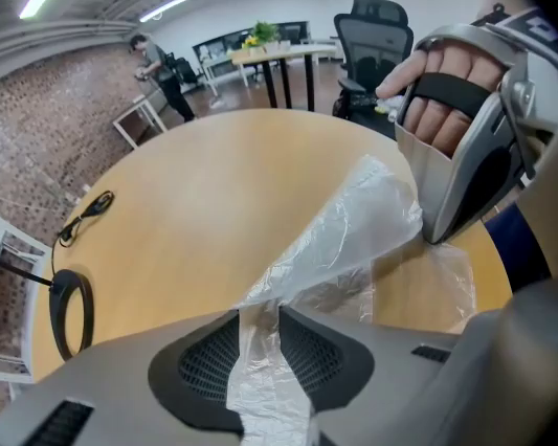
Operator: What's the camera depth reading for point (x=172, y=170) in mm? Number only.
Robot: 215
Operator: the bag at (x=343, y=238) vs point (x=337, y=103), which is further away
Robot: point (x=337, y=103)
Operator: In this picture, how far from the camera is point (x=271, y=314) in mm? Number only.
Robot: 114
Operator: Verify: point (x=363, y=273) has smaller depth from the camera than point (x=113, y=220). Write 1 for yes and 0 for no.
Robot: 1
